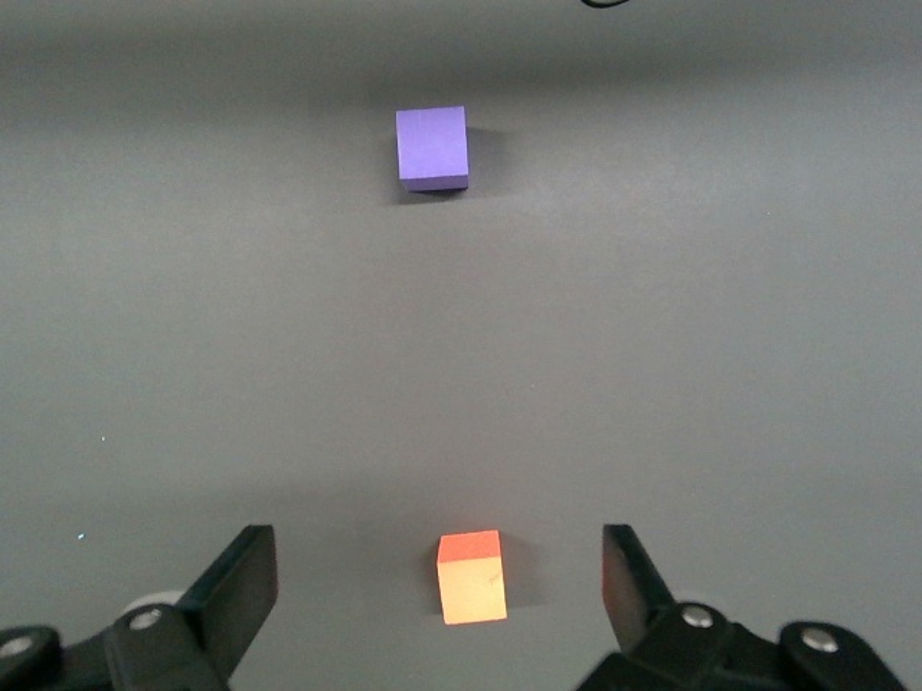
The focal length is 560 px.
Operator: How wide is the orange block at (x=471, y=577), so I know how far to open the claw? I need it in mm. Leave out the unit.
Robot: 62
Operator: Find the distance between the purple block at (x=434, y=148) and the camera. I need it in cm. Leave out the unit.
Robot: 49.8
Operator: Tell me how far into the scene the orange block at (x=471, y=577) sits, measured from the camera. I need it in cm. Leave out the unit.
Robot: 53.1
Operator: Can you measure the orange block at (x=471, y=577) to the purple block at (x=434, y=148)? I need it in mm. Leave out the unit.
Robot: 401
